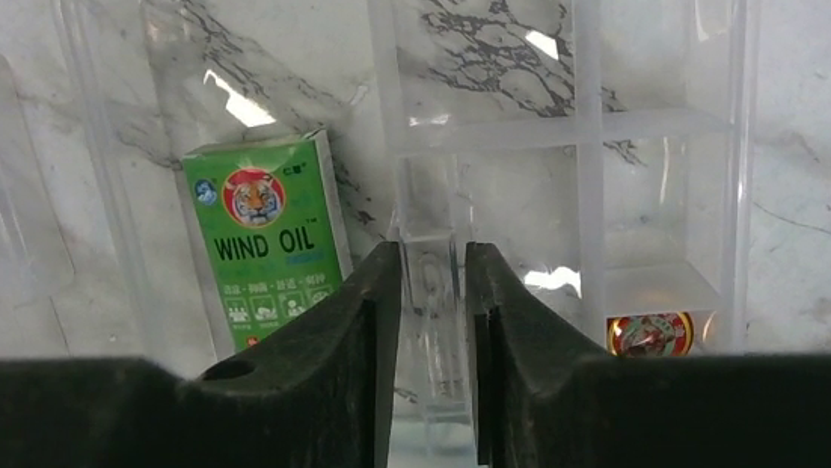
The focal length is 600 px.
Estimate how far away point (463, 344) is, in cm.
17.8
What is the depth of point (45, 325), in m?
0.179
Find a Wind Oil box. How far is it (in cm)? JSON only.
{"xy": [264, 243], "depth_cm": 14.7}
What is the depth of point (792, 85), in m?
0.159
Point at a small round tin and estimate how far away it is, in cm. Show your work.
Pixel: (650, 334)
Endpoints: (608, 336), (693, 333)
Span in the image = sqrt((693 - 608)**2 + (336 - 333)**2) = 85 px
True span ~ 2.4 cm
Distance = focal length * true span / span in the image = 600 * 2.4 / 85 = 16.9 cm
